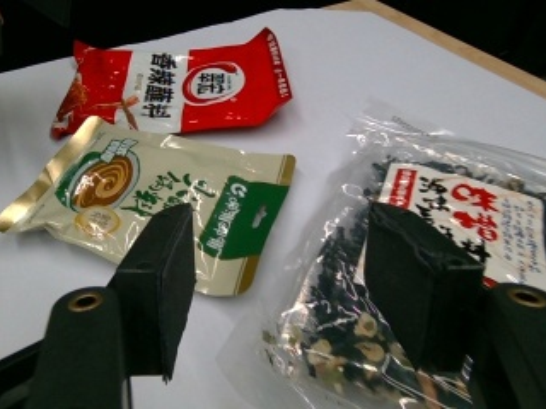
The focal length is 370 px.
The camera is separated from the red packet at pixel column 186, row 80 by 15in.
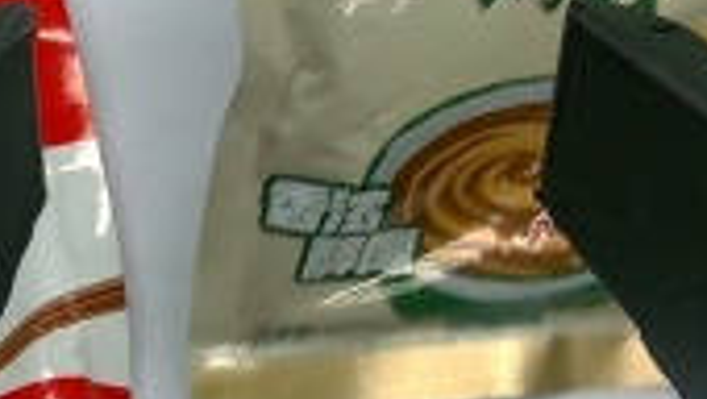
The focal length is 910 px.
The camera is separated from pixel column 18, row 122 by 4in.
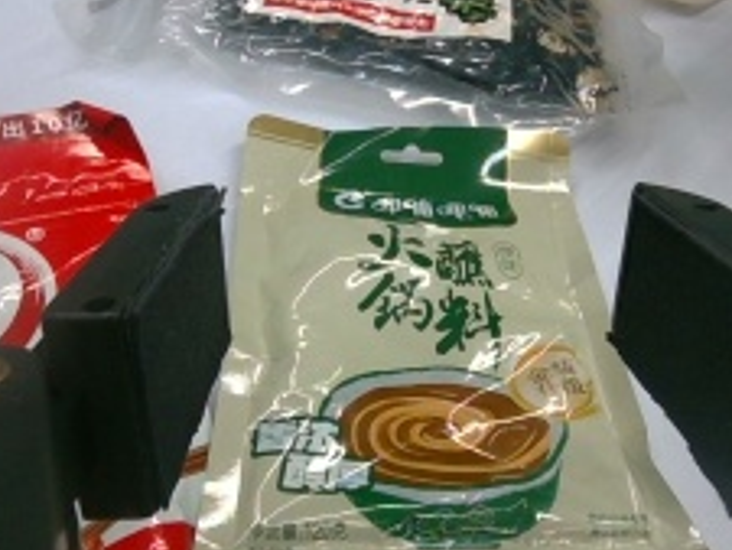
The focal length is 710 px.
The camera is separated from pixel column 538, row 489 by 7in.
